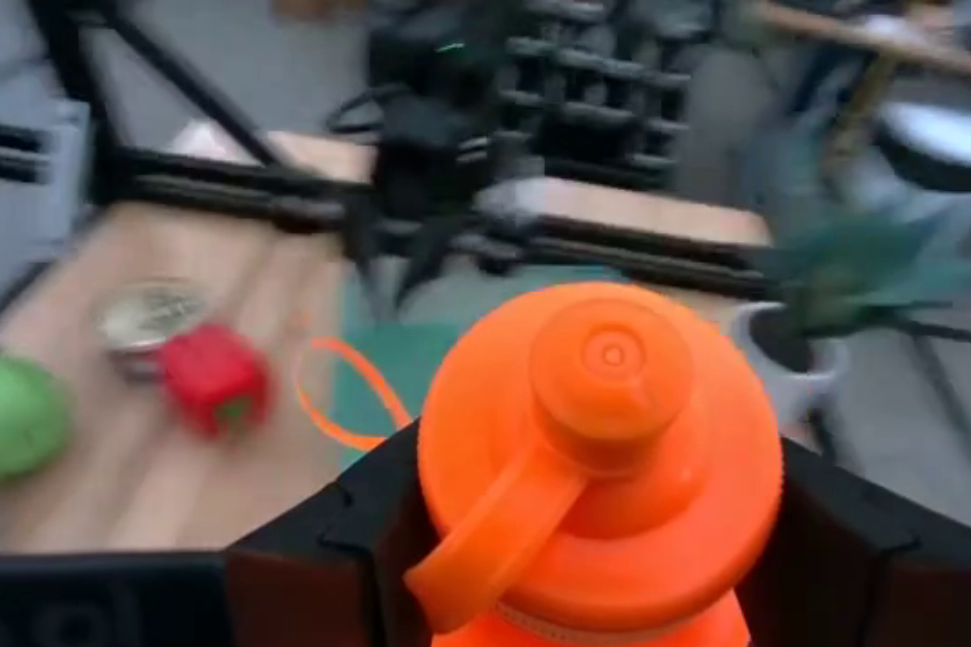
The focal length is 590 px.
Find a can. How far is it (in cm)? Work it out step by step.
Location: (157, 308)
Opposite edges: (112, 359), (180, 279)
Size in pixels = √((180 - 112)² + (359 - 279)²) = 105 px
True size ≈ 8.6 cm
Depth = focal length · true size / size in pixels = 590 · 8.6 / 105 = 48.3 cm
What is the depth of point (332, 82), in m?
2.60
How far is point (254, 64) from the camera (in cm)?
261.0
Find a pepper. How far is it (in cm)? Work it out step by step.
Location: (214, 367)
Opposite edges: (193, 330), (242, 430)
Size in pixels = √((242 - 193)² + (430 - 330)²) = 111 px
True size ≈ 8.2 cm
Depth = focal length · true size / size in pixels = 590 · 8.2 / 111 = 43.6 cm
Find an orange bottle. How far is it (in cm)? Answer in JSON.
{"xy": [602, 462], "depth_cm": 6.8}
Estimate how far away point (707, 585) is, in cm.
6.9
